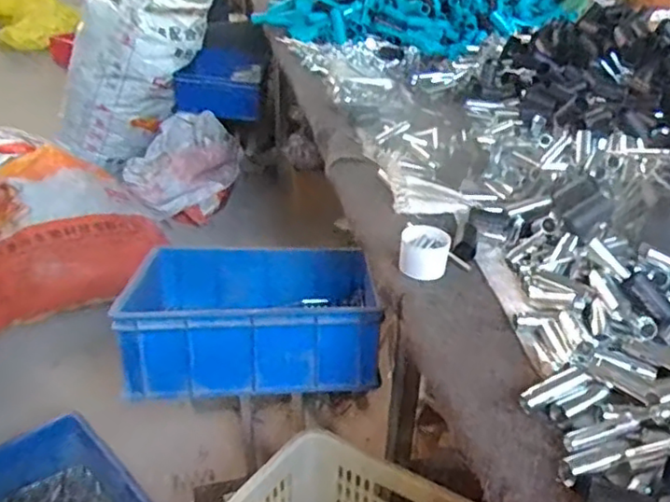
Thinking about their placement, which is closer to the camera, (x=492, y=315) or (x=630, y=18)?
(x=492, y=315)

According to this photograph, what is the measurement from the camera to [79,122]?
2.26m

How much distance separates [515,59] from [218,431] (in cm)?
104.1

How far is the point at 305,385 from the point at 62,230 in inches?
35.05

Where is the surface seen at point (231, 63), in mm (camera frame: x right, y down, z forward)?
(-370, -696, 2401)

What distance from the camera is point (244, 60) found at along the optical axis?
7.941ft

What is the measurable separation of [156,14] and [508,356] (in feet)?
6.20

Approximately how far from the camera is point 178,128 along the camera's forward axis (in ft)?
7.16

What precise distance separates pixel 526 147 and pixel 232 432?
81.1 cm

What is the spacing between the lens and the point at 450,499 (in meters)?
0.89

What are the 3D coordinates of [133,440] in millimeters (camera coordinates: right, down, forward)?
(-400, 386, 1342)

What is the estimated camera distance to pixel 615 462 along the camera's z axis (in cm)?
55.3

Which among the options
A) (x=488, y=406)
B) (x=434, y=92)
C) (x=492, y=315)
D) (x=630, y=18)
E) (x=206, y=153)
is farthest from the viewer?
(x=206, y=153)

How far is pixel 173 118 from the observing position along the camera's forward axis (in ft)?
7.27

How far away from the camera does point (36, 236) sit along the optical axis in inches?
62.58

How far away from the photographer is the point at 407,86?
5.011 ft

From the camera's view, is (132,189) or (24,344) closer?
(24,344)

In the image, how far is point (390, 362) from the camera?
0.97 metres

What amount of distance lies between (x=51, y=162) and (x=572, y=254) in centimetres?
147.4

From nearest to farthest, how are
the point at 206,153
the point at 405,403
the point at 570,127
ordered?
the point at 405,403 < the point at 570,127 < the point at 206,153

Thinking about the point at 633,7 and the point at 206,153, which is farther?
the point at 206,153

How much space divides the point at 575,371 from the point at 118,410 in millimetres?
1056

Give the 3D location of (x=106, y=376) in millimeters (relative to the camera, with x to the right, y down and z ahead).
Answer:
(-479, 269, 1423)
